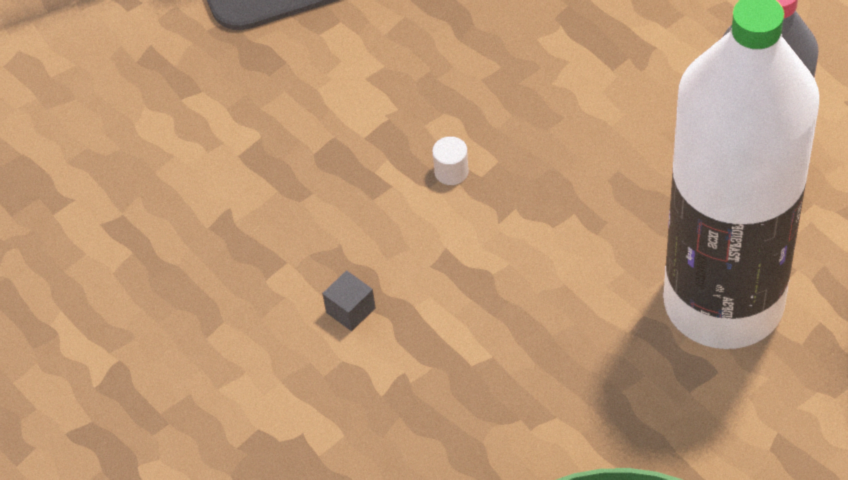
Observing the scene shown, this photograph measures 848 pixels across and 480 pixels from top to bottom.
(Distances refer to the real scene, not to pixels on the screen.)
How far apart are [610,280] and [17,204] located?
46.2 centimetres

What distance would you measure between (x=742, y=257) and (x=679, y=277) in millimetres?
68

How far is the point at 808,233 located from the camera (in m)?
1.434

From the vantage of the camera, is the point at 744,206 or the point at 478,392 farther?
the point at 478,392

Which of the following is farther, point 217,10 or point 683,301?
point 217,10

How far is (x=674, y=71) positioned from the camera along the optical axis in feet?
5.021

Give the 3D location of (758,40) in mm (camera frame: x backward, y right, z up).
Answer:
(-1150, 199, 119)

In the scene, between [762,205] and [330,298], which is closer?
[762,205]

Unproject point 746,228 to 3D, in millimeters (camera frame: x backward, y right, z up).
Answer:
(-1259, 211, 8)

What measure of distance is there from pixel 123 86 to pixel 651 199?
43.6 centimetres

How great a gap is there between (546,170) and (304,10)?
25.8 cm

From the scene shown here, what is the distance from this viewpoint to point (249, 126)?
1.525m

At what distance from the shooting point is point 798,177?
4.061 ft

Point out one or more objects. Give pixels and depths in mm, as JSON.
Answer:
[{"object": "cube", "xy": [349, 300], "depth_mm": 1394}, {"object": "bottle", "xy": [738, 181], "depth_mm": 1218}]

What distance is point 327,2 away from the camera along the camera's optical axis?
5.216ft

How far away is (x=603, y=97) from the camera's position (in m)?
1.520

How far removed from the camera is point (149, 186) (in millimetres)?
1497

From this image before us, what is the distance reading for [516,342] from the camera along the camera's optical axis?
1.396m
